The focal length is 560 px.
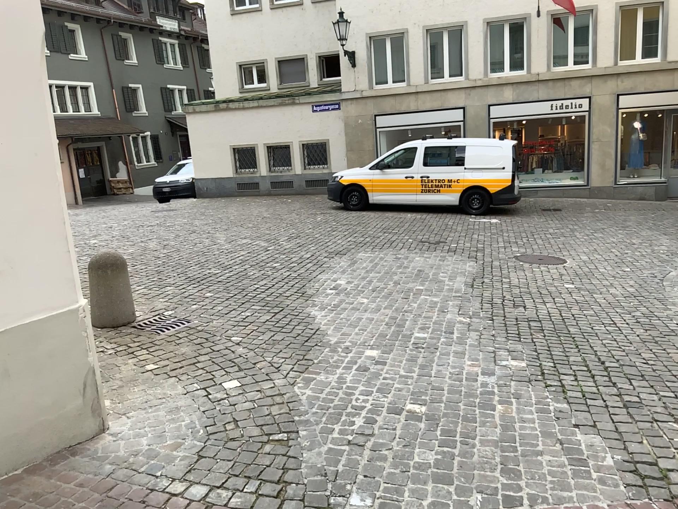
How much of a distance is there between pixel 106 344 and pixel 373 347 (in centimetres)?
224

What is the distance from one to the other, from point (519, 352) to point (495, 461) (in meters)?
1.75

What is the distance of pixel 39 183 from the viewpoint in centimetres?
285

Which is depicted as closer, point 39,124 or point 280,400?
point 39,124

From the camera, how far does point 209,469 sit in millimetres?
2842

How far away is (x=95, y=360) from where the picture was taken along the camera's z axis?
319 centimetres

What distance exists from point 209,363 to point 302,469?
5.43 feet

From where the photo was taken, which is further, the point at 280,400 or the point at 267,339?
the point at 267,339

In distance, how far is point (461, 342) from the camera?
4.73 metres

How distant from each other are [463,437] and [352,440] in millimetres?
620

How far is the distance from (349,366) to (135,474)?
1801mm

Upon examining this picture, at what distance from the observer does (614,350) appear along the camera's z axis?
14.9 ft

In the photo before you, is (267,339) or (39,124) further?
(267,339)

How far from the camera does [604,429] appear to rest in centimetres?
321

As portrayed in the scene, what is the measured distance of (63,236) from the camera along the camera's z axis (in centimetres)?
299

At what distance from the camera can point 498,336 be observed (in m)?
4.87

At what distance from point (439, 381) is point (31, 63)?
3098 millimetres

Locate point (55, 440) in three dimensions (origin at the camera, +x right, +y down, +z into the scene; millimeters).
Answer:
(-1482, 988, 3010)

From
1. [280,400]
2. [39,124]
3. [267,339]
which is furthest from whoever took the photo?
[267,339]

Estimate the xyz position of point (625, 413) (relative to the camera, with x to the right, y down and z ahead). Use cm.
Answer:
(177, 96, 341)

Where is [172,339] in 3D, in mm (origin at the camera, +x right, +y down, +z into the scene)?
(-1379, 723, 4828)

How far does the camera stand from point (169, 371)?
413cm

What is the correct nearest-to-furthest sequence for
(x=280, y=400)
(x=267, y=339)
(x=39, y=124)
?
(x=39, y=124)
(x=280, y=400)
(x=267, y=339)
